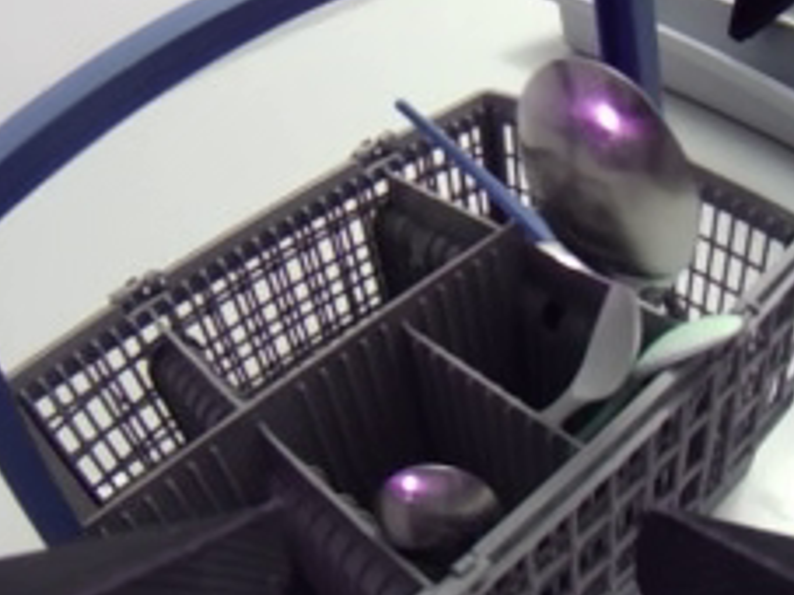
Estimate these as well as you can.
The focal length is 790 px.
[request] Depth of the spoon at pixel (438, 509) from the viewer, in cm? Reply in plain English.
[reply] The spoon at pixel (438, 509) appears at a camera distance of 16.7 cm.
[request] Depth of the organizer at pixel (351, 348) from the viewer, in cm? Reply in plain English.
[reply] The organizer at pixel (351, 348) appears at a camera distance of 21.9 cm.
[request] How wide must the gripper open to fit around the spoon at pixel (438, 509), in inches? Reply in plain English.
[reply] The width across the spoon at pixel (438, 509) works out to 1.0 in.
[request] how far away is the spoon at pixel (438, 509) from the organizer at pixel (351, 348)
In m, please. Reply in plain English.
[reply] A straight line from the organizer at pixel (351, 348) to the spoon at pixel (438, 509) would be 0.067 m long.
